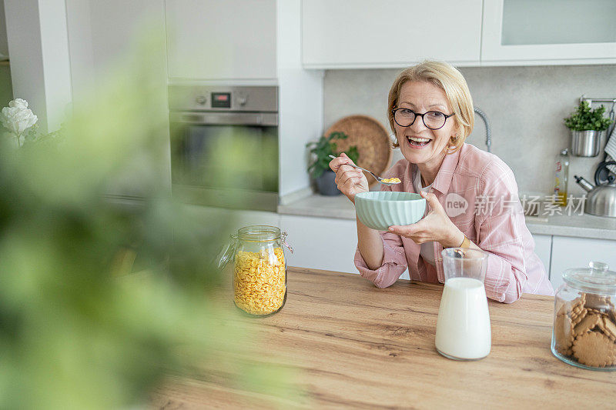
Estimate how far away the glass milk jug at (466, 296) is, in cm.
90.5
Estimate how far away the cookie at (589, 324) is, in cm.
84.4
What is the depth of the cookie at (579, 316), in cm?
85.3
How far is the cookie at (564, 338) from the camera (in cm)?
87.8
